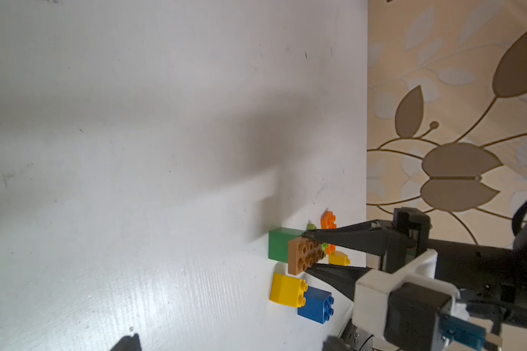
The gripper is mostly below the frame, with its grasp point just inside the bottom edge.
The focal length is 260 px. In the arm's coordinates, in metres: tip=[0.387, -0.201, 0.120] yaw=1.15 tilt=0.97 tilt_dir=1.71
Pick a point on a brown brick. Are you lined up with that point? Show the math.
Brown brick: at (304, 255)
Going straight down, the gripper lands at: (104, 289)
Gap right in the picture: about 0.194 m
Gap up in the picture: about -0.006 m (measured parallel to the ground, though from here the point appears above the landing spot)
Picture right, in the arm's axes = (cos(yaw), sin(yaw)) = (cos(1.15), sin(1.15)) = (0.408, 0.913)
Picture up, in the arm's axes = (-sin(yaw), cos(yaw)) = (-0.913, 0.408)
Move = gap right * picture right + gap up * picture up = 0.194 * (0.408, 0.913) + (-0.006) * (-0.913, 0.408) = (0.085, 0.175) m
New position = tip + move = (0.387, -0.201) + (0.085, 0.175) = (0.472, -0.026) m
Length of the move = sqrt(0.085^2 + 0.175^2) = 0.195 m
Lined up (within 0.02 m)? 0.195 >= 0.02, so no
